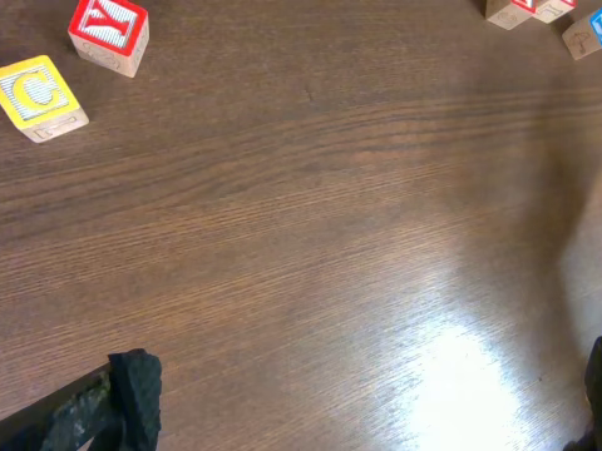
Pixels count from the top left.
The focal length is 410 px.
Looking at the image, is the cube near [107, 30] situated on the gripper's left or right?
I'm going with left.
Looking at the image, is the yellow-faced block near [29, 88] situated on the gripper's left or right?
I'm going with left.
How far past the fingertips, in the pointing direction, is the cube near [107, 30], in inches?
About 6.7 in along the axis.
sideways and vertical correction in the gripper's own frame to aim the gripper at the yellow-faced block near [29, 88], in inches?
Go 6.5 in to the left and 1.8 in up.
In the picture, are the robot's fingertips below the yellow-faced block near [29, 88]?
Yes.
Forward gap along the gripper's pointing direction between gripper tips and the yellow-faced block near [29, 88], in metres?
Something like 0.141 m.
